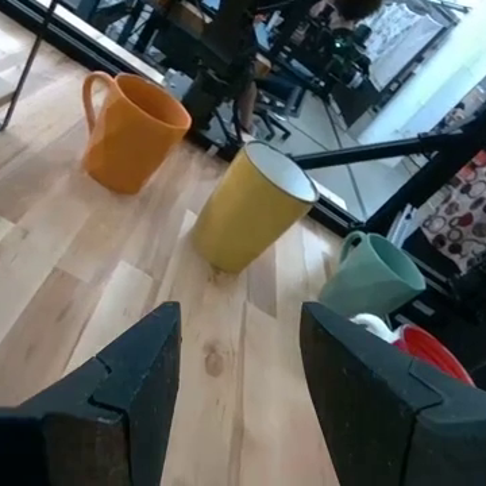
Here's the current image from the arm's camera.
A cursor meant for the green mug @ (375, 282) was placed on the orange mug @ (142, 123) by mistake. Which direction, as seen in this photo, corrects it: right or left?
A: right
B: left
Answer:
A
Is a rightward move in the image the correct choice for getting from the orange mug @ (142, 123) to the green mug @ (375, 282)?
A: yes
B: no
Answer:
A
